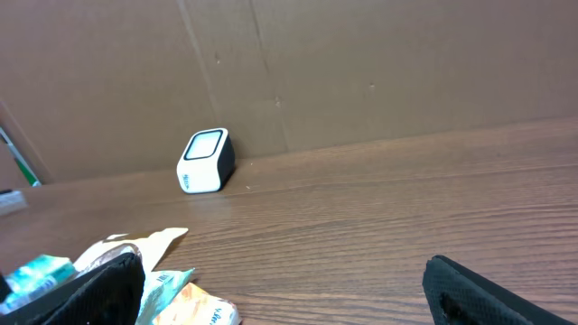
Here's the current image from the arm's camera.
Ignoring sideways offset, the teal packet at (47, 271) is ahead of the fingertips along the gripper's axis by 7.9 inches.
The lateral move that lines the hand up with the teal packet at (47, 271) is 11.9 inches left.
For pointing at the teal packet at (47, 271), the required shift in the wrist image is down.
